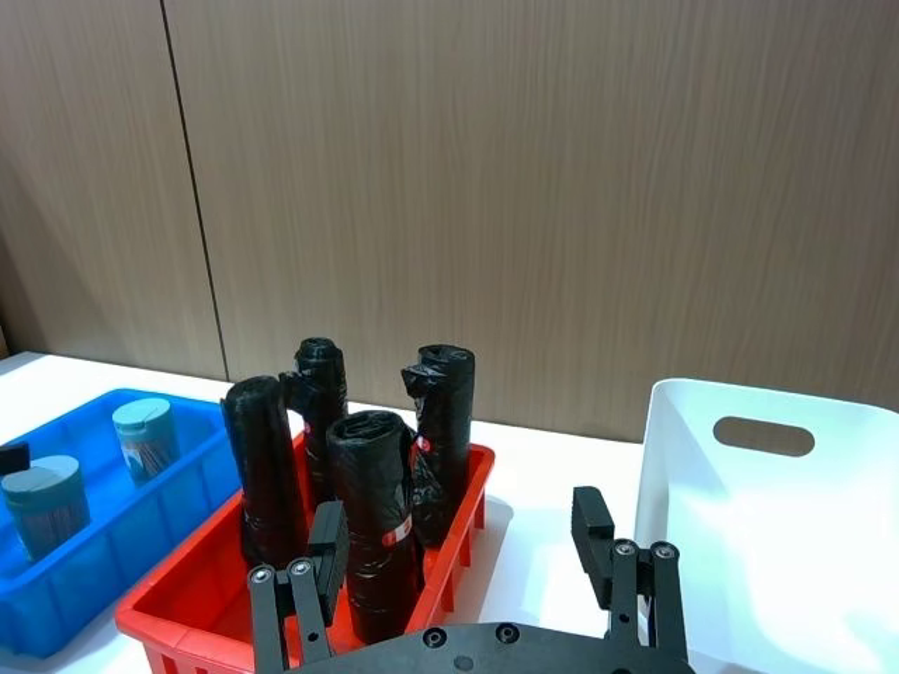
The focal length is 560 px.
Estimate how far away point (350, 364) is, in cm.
69.4
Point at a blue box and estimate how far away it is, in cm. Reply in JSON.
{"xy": [51, 597], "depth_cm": 35.7}
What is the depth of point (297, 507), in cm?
40.5
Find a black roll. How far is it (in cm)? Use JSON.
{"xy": [438, 382], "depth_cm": 41.9}
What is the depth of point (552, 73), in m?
0.51
